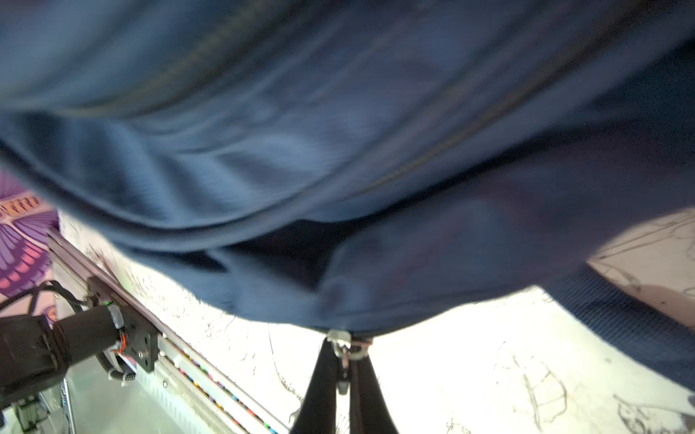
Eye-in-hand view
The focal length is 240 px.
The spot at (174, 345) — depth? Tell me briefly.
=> Maybe 13.0 inches.
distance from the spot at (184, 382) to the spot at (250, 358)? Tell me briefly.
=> Straight line: 5.9 inches.
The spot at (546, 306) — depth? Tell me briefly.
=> Depth: 5.2 inches.
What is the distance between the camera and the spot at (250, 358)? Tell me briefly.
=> Maybe 10.1 inches.
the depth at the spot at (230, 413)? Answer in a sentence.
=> It's about 11.3 inches away.
